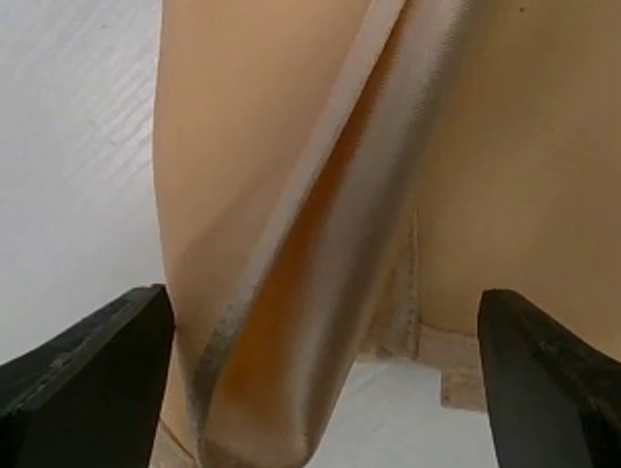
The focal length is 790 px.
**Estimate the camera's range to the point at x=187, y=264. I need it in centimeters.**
15.9 centimeters

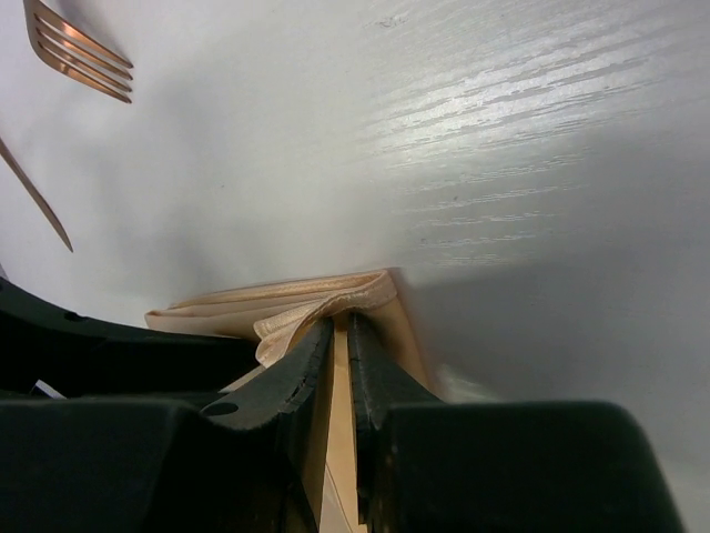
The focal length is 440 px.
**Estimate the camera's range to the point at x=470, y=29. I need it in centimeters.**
9.5 centimeters

